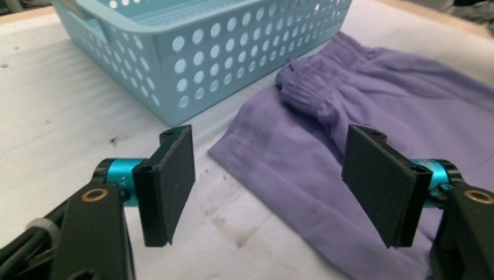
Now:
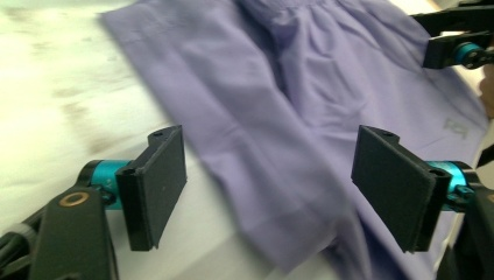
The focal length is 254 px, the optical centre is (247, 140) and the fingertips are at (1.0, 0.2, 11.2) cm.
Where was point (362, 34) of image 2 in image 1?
[386, 91]
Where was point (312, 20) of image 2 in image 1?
[344, 99]
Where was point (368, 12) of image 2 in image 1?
[385, 67]
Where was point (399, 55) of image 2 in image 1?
[427, 90]
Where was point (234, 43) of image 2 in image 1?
[298, 142]
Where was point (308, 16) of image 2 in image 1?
[340, 98]
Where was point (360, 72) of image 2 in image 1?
[397, 124]
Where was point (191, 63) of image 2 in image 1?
[274, 166]
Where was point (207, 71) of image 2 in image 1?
[287, 168]
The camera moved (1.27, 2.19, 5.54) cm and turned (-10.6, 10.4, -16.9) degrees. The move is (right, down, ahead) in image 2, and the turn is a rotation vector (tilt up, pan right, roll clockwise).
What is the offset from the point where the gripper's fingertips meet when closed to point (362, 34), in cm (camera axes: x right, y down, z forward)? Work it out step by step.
Match in image 1: (386, 91)
Lens distortion: small
Without the rotation = (386, 91) rotated by (10.6, -10.4, 16.9) degrees = (350, 82)
Shift in y = 82 - 34 = 48 px
Pixels from centre = 82 - 140 = -58 px
Depth = (focal length × move down - pixels from centre × move ahead) / shift = (254 × 2.19 - (-58) × 5.54) / 48 = (556.26 - (-321.32)) / 48 = 877.58 / 48 = 18.3 cm
Right of the camera = (x - centre x) × depth / focal length = (362 - 247) × 18.3 / 254 = 8.3 cm
Down from the camera = (y - centre y) × depth / focal length = (34 - 140) × 18.3 / 254 = -7.6 cm
Offset = (right, down, depth) - fingertips = (8.3, -7.6, 18.3) - (1.0, 0.2, 11.2) = (7.3, -7.8, 7.1) cm
Between the fingers? no
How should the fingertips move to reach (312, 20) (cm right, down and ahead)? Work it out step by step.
Match in image 1: (344, 99)
Lens distortion: small
Without the rotation = (344, 99) rotated by (10.6, -10.4, 16.9) degrees = (311, 76)
Shift in y = 76 - 20 = 56 px
Pixels from centre = 76 - 140 = -64 px
Depth = (focal length × move down - pixels from centre × move ahead) / shift = (254 × 2.19 - (-64) × 5.54) / 56 = (556.26 - (-354.56)) / 56 = 910.82 / 56 = 16.3 cm
Right of the camera = (x - centre x) × depth / focal length = (312 - 247) × 16.3 / 254 = 4.2 cm
Down from the camera = (y - centre y) × depth / focal length = (20 - 140) × 16.3 / 254 = -7.7 cm
Offset = (right, down, depth) - fingertips = (4.2, -7.7, 16.3) - (1.0, 0.2, 11.2) = (3.2, -7.9, 5.1) cm
Between the fingers? no
